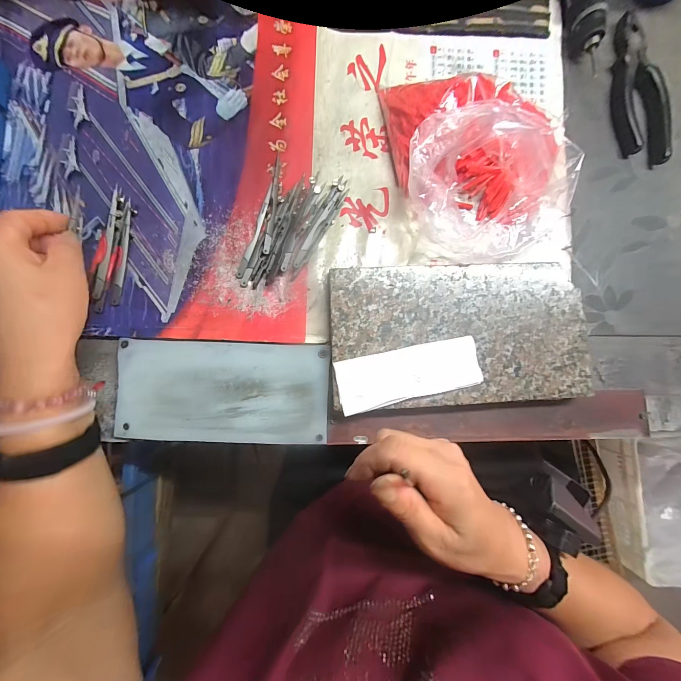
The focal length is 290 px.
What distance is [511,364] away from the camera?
0.274 metres

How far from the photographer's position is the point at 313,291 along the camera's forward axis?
298mm

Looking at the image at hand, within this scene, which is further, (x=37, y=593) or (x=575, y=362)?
(x=575, y=362)

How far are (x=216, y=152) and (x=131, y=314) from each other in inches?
7.48

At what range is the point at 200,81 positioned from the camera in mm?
312

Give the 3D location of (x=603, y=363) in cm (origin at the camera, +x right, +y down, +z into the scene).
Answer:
(26.9, 2.4, 30.1)

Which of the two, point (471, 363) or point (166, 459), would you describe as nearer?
point (471, 363)

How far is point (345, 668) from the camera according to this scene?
20.5 cm

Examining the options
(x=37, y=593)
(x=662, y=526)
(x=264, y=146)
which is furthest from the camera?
(x=662, y=526)

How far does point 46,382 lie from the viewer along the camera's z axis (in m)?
0.199

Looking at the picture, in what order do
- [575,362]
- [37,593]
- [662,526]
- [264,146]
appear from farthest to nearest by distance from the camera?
[662,526], [264,146], [575,362], [37,593]

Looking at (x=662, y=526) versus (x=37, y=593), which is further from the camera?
(x=662, y=526)

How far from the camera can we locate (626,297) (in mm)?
308

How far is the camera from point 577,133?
326 millimetres

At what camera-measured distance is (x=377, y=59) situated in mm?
324

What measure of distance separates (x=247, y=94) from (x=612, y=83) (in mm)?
410

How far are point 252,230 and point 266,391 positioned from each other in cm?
16.4

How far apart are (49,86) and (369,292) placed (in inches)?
15.71

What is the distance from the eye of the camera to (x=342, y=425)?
28.5 centimetres

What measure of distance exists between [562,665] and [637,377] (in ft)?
0.860

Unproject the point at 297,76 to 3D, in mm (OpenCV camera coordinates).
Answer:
(-46, -285, 317)

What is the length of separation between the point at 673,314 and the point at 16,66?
72.8cm

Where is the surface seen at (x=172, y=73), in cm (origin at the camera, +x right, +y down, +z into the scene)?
(-17.9, -28.4, 31.2)
